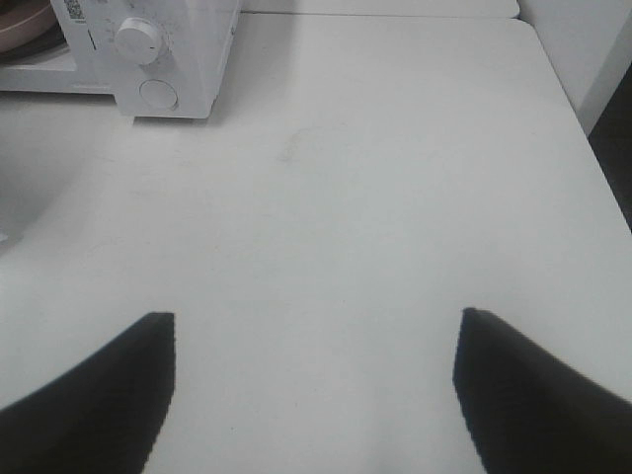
<question>In the wrist view, how should the gripper be shifted to sit in line with the round button located at [136, 39]? In mm, please.</question>
<answer>left: 148, up: 63</answer>
<question>how much further does the gripper need to advance to be level with the round button located at [136, 39]
In mm, please. Leave out the unit.</question>
<answer>362</answer>
